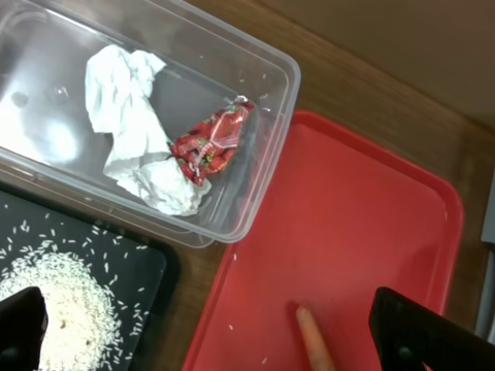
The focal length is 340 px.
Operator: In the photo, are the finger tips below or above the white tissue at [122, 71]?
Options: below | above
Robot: below
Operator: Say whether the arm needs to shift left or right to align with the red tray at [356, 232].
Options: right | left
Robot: right
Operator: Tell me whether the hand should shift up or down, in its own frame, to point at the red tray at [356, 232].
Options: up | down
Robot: down
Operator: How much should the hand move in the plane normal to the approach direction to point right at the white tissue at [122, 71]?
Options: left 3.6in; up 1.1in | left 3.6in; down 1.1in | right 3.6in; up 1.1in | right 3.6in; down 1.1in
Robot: left 3.6in; up 1.1in
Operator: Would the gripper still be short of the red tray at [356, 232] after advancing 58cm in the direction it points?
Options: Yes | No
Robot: No
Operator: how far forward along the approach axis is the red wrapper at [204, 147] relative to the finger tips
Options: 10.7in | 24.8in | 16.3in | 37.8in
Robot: 10.7in
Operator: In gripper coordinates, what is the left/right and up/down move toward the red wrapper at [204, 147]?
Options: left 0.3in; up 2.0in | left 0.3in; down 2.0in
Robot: left 0.3in; down 2.0in
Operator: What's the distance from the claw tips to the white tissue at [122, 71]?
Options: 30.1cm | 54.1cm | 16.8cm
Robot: 30.1cm
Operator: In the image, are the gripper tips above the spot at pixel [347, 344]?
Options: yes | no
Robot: yes
